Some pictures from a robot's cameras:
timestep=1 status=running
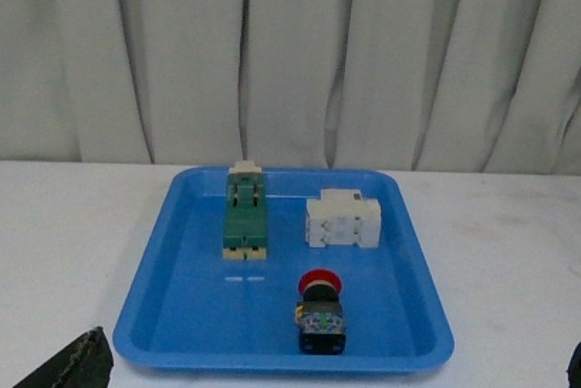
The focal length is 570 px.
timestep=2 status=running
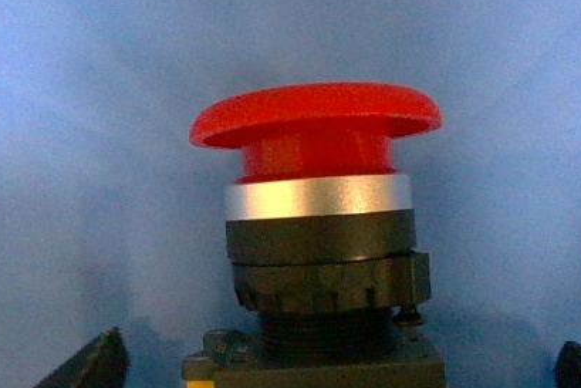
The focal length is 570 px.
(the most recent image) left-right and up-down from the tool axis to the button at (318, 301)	Left: 0.4 centimeters, up: 2.1 centimeters
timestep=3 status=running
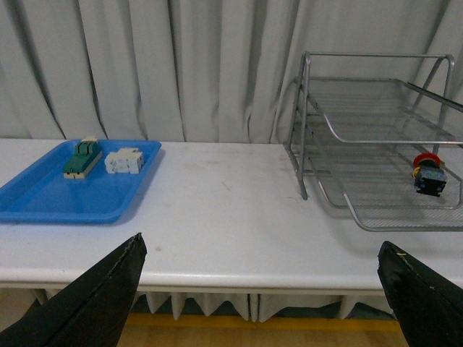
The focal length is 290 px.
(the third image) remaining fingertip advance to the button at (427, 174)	29.8 centimeters
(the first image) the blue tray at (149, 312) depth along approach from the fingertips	29.9 centimeters
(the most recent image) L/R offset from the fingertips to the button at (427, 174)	Right: 28.8 centimeters
